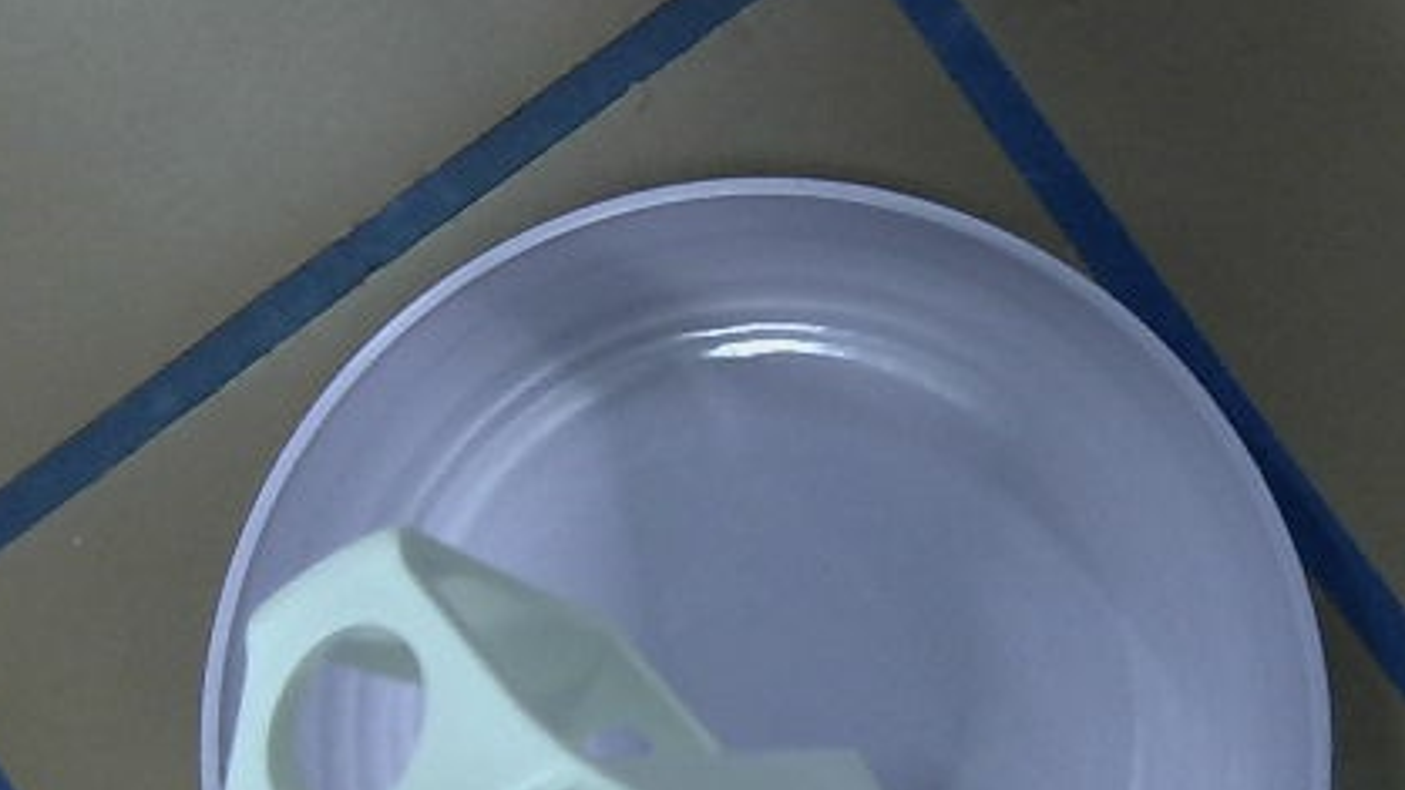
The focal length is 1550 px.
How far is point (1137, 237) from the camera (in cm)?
29.9
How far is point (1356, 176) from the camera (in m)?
0.30
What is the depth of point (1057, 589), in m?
0.29
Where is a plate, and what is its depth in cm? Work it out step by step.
Location: (889, 485)
Endpoints: (307, 418), (1325, 775)
Apparent span = √((1325 − 307)² + (775 − 418)²) = 1079 px
True span ≈ 19.2 cm
Depth = focal length × true span / apparent span = 1550 × 19.2 / 1079 = 27.6 cm
